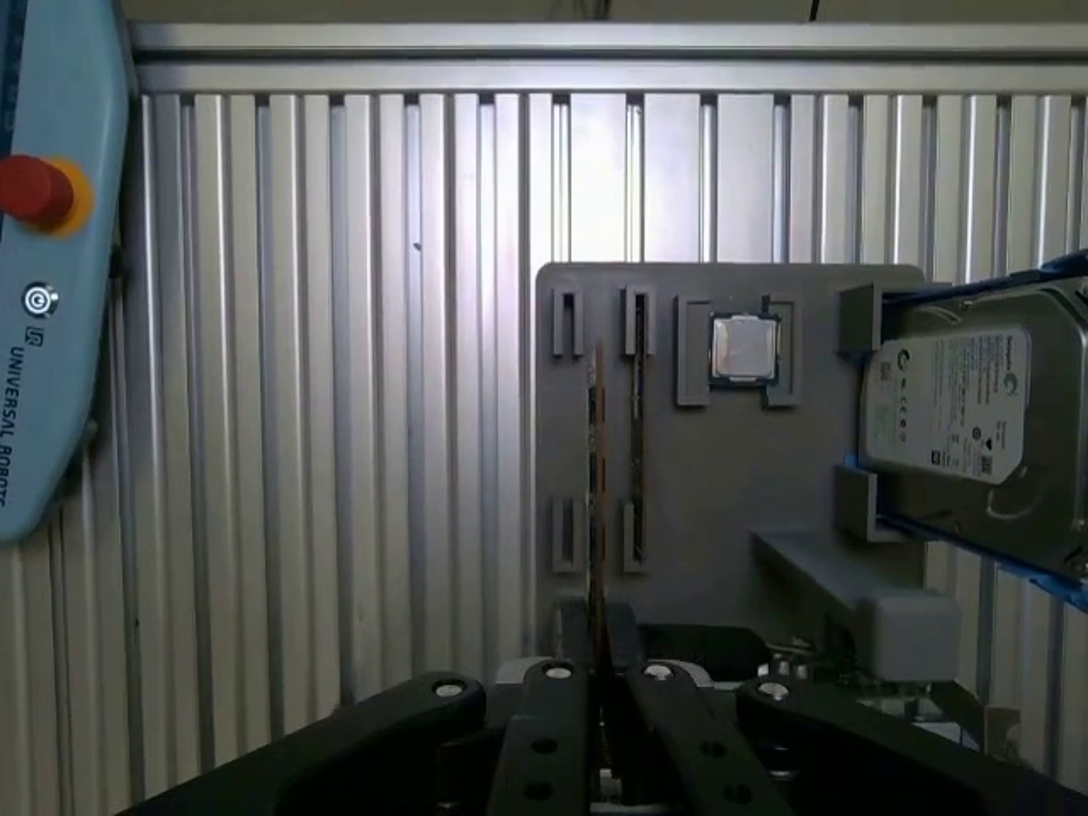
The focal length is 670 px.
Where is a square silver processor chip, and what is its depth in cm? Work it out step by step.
Pixel: (745, 339)
Endpoints: (744, 315), (744, 383)
Span in pixels = 383 - 315 = 68 px
Actual span ≈ 3.5 cm
Depth = focal length · actual span / span in pixels = 670 · 3.5 / 68 = 34.5 cm
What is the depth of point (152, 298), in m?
0.358
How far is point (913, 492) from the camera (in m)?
0.303
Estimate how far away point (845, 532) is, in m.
0.359
